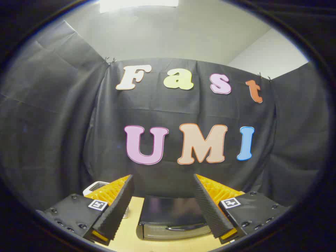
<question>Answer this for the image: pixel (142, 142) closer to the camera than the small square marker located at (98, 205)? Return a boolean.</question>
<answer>false</answer>
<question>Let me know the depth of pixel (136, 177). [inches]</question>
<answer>roughly 27.3 inches</answer>
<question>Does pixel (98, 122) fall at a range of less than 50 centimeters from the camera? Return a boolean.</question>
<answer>false</answer>
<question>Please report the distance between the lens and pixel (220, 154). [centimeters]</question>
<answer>roughly 72.5 centimeters</answer>
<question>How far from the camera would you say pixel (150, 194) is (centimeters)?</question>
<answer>roughly 67.6 centimeters</answer>
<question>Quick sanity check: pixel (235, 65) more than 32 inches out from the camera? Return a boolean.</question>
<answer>true</answer>
